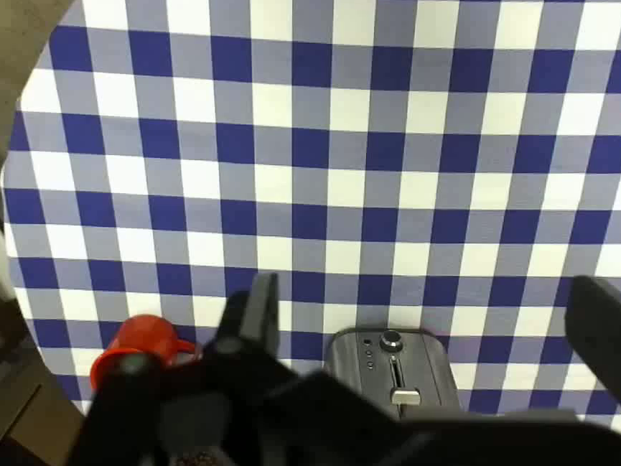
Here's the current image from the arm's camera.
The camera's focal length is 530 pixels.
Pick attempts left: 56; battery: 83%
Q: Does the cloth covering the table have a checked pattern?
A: Yes, the cloth is checked.
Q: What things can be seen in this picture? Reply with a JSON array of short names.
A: ["tablecloth", "red mug", "toaster", "black gripper"]
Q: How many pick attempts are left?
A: 56 attempts
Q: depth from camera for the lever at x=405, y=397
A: 526 millimeters.
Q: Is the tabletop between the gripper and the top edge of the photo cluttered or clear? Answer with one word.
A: Clear
